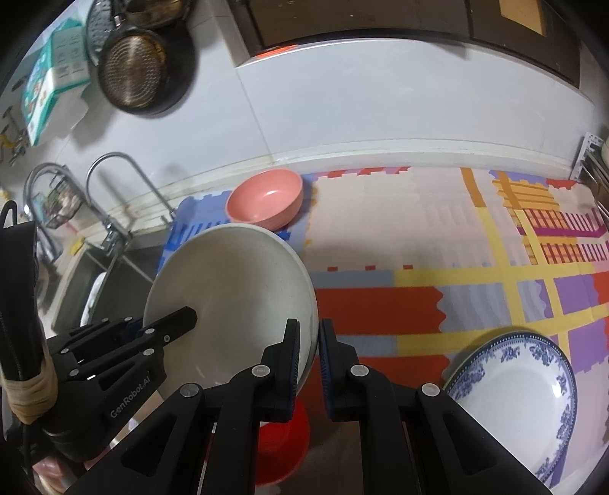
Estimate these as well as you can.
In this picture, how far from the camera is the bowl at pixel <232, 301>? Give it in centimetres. 17.4 centimetres
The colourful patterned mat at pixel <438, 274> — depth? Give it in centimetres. 26.2 centimetres
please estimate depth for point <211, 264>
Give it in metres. 0.167 metres
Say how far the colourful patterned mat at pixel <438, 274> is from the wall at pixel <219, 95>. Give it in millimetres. 431 millimetres
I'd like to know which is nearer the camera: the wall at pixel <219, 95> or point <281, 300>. Point <281, 300>
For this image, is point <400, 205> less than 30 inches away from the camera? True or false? True
